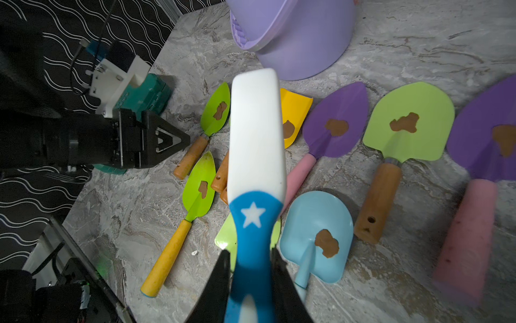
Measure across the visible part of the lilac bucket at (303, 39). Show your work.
Actual size ≈ 17.9 cm
Edges: (234, 40), (350, 40)
Size in pixels = 350 − 234 = 116 px
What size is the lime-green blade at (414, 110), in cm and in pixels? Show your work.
Actual size ≈ 10.0 cm
Edges: (397, 160), (425, 82)
Size in pixels = √((425 − 397)² + (160 − 82)²) = 83 px
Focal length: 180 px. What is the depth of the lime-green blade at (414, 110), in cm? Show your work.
Depth = focal length × actual size / size in pixels = 180 × 10.0 / 83 = 21.7 cm
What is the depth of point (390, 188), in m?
0.18
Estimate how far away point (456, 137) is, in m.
0.19
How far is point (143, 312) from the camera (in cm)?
27.9
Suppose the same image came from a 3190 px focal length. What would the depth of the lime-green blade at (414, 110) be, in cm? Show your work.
Depth = focal length × actual size / size in pixels = 3190 × 10.0 / 83 = 384.3 cm
